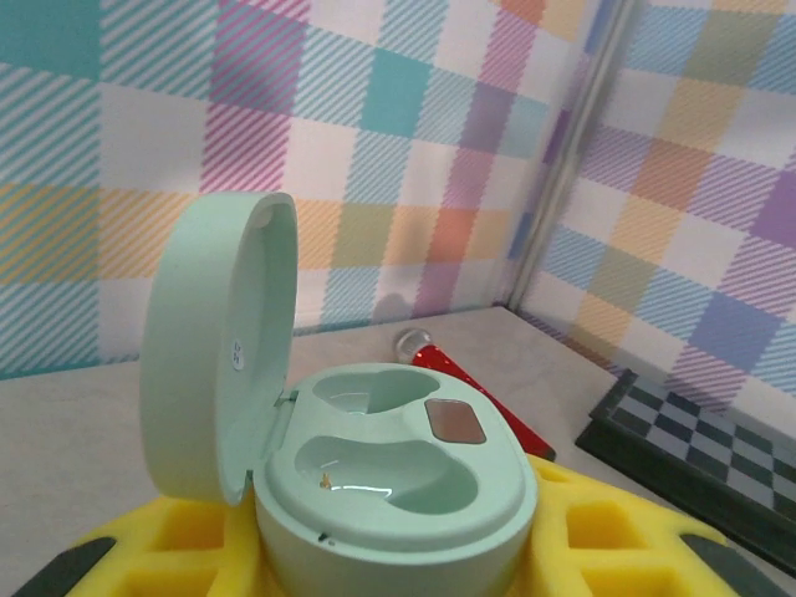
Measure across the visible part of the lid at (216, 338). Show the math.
True size ≈ 3.9 cm
Endpoints: (195, 499), (237, 192)
Apparent size = √((237 − 195)² + (499 − 192)²) = 310 px
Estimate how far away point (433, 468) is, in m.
0.069
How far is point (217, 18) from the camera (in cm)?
42.2
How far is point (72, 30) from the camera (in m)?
0.366
